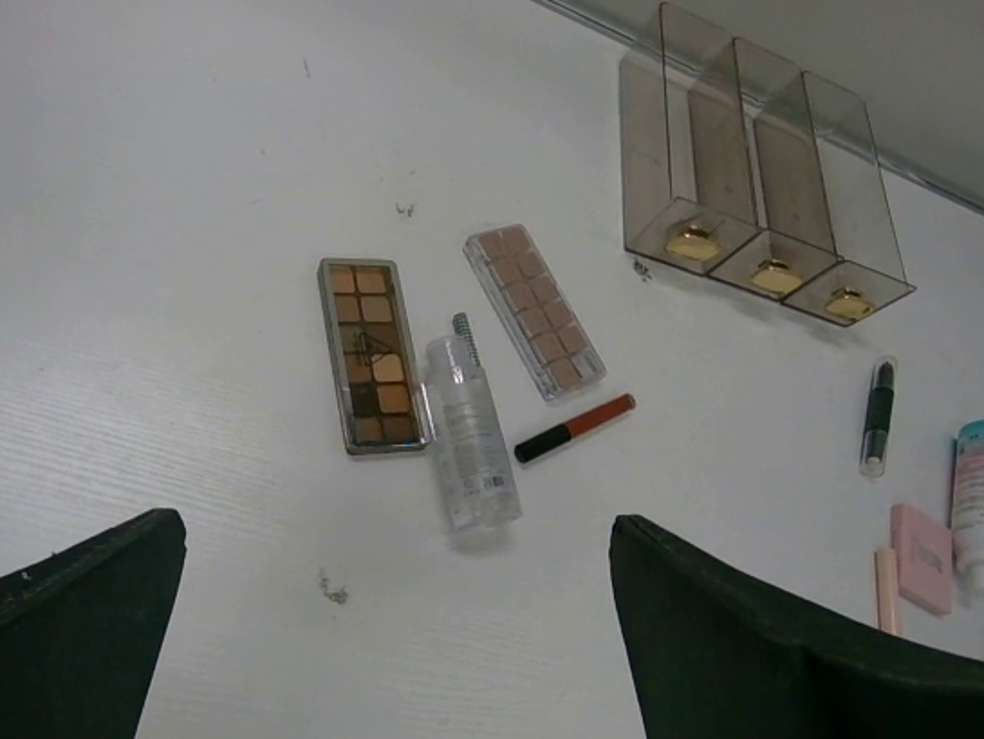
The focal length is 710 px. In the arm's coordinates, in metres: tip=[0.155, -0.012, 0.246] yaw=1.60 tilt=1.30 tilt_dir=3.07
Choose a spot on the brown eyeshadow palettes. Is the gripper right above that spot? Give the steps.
Brown eyeshadow palettes: pixel (372, 353)
Where the gripper would land: (242, 647)
Offset right in the image ≈ 0.060 m
Offset up in the image ≈ 0.178 m
Image right, in the arm's axes = (cos(yaw), sin(yaw)) = (cos(1.60), sin(1.60)) = (-0.029, 1.000)
Image up, in the arm's axes = (-sin(yaw), cos(yaw)) = (-1.000, -0.029)
Move = offset right × image right + offset up × image up = 0.060 × (-0.029, 1.000) + 0.178 × (-1.000, -0.029) = (-0.180, 0.055) m
Target = tip + move = (0.155, -0.012) + (-0.180, 0.055) = (-0.025, 0.043) m
Distance to move = √((-0.180)² + 0.055²) = 0.188 m
Lined up (within 0.02 m)? 0.188 ≥ 0.02, so no
